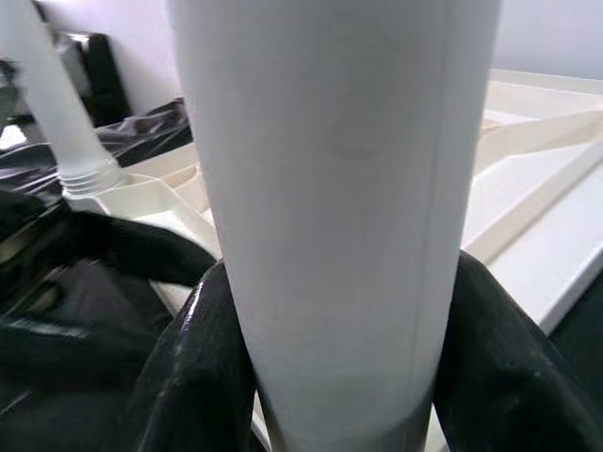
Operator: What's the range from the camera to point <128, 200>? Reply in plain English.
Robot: Point <128, 200> appears at a camera distance of 31.5cm.
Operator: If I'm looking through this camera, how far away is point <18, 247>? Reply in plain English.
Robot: Point <18, 247> appears at a camera distance of 13.9cm.
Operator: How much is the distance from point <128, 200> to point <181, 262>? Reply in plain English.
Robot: A string stretched from point <128, 200> to point <181, 262> would measure 18.6cm.
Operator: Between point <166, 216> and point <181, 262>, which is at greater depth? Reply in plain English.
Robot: As for point <166, 216> and point <181, 262>, the farther away is point <166, 216>.
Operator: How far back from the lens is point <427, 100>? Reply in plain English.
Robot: The range from the camera to point <427, 100> is 4.7cm.
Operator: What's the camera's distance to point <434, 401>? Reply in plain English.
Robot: The depth at point <434, 401> is 6.7cm.
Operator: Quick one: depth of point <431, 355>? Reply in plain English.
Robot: The distance from the camera to point <431, 355> is 6.0cm.
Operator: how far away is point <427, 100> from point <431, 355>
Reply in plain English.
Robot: The vector from point <431, 355> to point <427, 100> has a length of 3.9cm.
